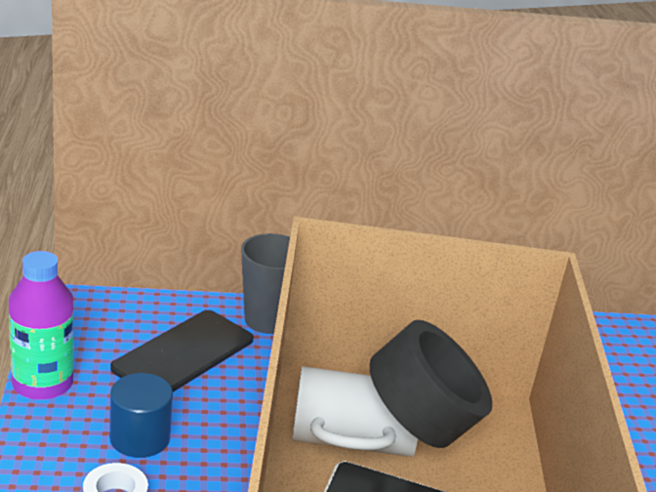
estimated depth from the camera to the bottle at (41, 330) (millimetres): 917
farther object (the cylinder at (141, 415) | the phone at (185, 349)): phone
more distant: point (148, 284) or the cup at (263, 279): point (148, 284)
